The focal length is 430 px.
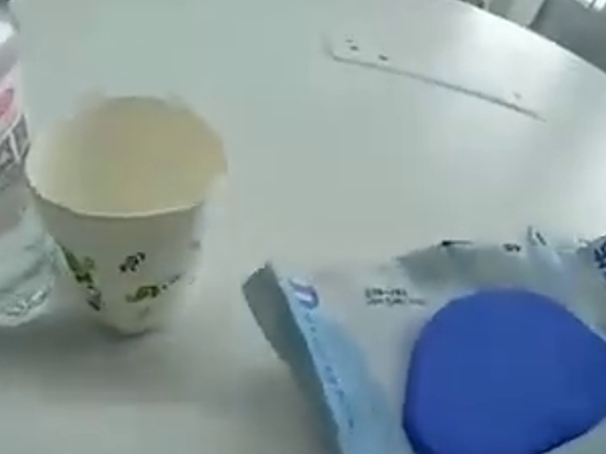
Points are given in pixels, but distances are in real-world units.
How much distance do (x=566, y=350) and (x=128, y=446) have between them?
7.63 inches

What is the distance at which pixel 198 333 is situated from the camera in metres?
0.18

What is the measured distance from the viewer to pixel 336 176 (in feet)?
0.93

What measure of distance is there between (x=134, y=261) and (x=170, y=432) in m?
0.07

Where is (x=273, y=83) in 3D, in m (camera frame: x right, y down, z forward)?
(-0.027, -0.124, 0.355)

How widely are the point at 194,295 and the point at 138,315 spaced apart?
3.7 cm

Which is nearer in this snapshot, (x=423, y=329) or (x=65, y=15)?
(x=423, y=329)

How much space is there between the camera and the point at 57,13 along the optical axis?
1.364ft

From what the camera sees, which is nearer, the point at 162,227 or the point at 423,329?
the point at 162,227

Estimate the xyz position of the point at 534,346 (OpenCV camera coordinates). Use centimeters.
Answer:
(10.1, 4.9, 16.1)

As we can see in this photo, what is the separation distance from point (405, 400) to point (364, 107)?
0.27m

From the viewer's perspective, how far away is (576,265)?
0.601ft

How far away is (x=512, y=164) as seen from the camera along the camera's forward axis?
0.37 m

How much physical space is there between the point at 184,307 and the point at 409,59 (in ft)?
1.37

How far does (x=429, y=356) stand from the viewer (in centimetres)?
15.6

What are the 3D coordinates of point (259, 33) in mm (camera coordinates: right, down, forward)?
(-50, -214, 433)

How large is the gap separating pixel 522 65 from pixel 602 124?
17.6 centimetres

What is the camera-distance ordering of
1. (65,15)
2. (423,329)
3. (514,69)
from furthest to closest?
(514,69), (65,15), (423,329)

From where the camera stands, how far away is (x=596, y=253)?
178mm

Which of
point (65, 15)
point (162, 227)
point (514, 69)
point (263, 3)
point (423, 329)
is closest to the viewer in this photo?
point (162, 227)

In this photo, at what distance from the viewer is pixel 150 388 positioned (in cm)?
16.1

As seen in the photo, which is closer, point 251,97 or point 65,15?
point 251,97

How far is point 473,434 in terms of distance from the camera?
0.448 ft
